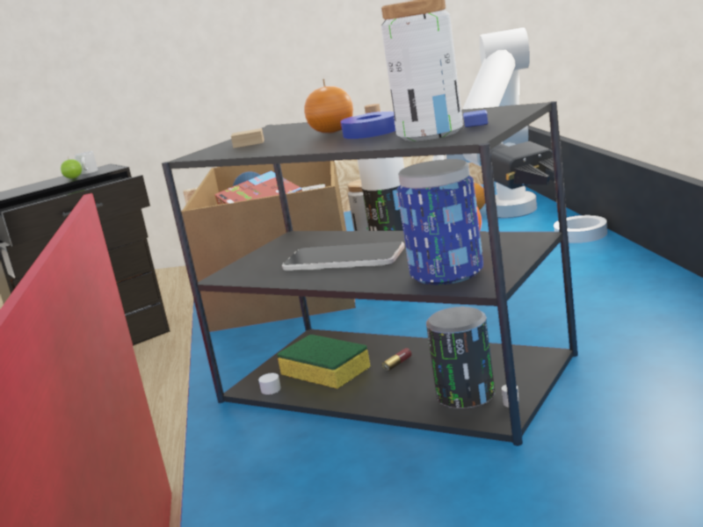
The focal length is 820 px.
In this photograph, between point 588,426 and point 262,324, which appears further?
point 262,324

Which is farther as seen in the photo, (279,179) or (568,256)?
(279,179)

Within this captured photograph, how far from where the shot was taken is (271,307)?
1419 millimetres

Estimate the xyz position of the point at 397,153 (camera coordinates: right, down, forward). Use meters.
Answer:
(0.050, -0.119, 0.881)

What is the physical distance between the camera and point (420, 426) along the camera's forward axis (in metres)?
0.996

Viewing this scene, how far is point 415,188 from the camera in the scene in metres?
0.921

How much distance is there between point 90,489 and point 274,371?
452mm

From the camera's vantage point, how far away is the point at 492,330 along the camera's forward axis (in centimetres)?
124.0

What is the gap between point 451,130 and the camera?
89.9 cm

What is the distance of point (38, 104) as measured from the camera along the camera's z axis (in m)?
4.186

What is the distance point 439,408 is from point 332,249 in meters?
0.267

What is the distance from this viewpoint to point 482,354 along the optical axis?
0.990m

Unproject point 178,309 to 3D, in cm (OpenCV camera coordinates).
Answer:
(-78.2, 20.9, 369.9)

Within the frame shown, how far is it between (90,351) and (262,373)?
561 millimetres

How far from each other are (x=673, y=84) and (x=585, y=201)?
7.719 ft

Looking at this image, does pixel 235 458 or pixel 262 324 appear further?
pixel 262 324

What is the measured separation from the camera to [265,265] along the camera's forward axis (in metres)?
1.134
